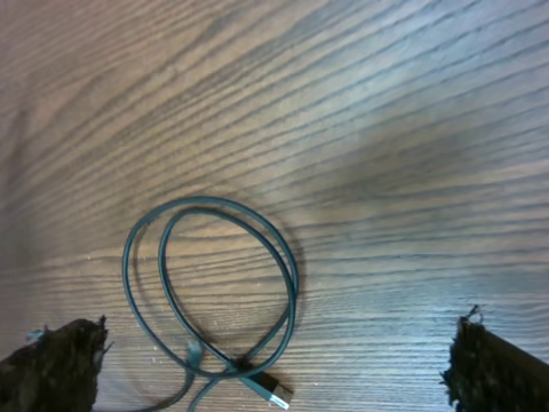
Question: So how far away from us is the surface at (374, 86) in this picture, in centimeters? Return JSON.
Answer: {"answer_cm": 19.1}

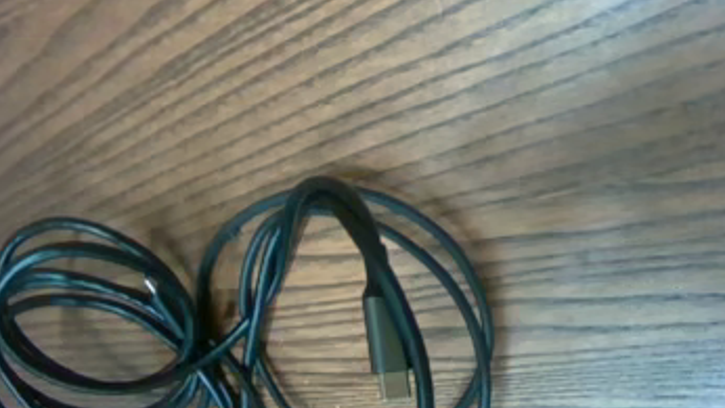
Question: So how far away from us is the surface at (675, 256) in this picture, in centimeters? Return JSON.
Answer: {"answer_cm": 19.6}

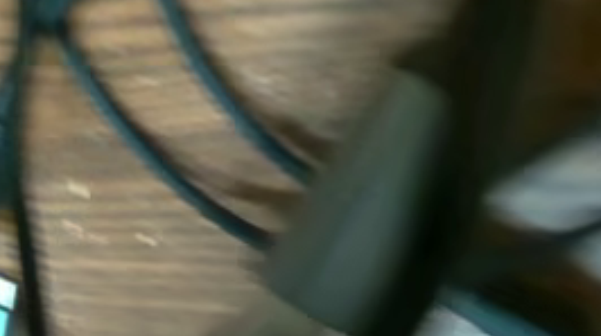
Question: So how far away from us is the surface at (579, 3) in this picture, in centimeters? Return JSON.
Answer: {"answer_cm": 11.9}

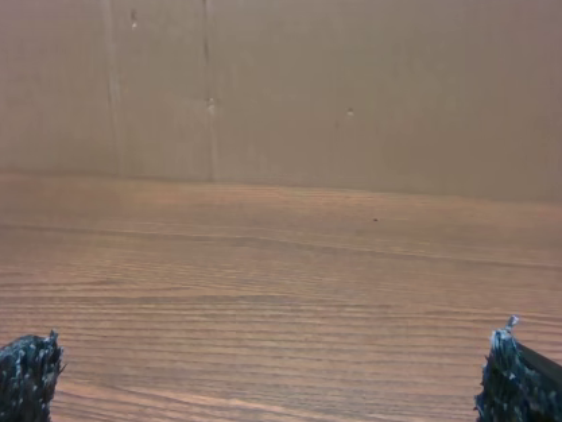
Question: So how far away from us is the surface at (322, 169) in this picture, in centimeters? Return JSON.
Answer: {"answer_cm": 62.4}

